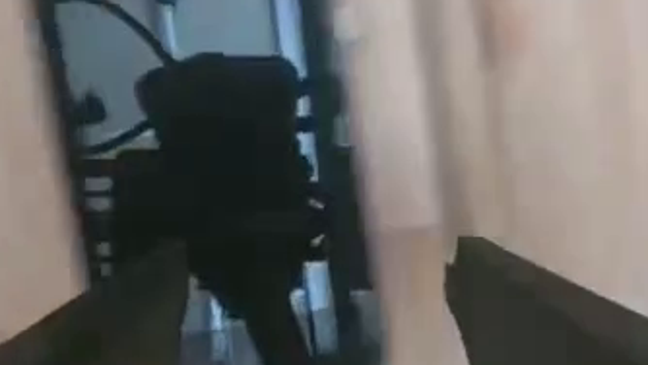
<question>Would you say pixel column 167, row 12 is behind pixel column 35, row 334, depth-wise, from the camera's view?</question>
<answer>yep</answer>
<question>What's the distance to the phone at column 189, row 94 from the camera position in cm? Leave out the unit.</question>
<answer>14.5</answer>
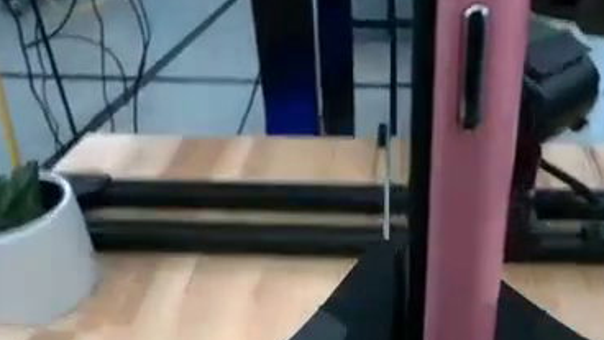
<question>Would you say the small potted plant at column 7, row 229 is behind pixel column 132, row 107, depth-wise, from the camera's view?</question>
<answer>nope</answer>
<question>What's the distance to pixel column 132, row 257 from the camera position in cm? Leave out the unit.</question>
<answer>42.0</answer>
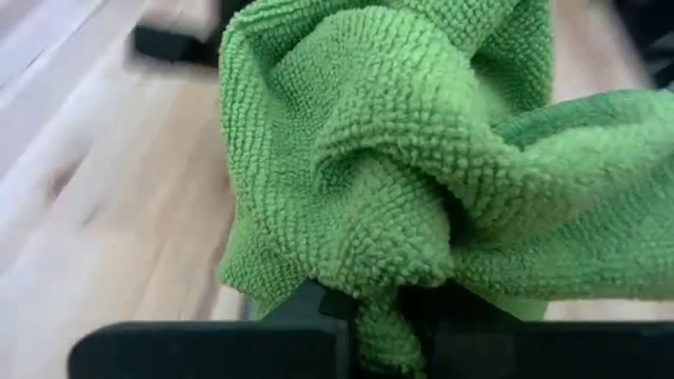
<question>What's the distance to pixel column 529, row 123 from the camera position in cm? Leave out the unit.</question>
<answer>8.8</answer>
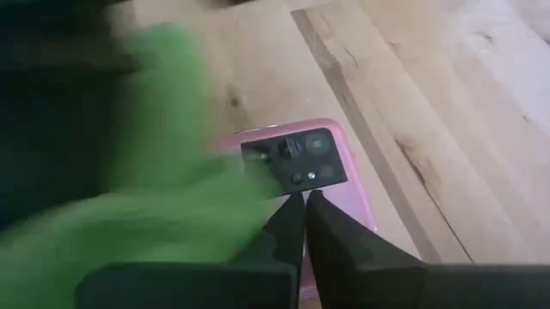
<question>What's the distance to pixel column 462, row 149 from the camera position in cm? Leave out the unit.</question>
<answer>11.9</answer>
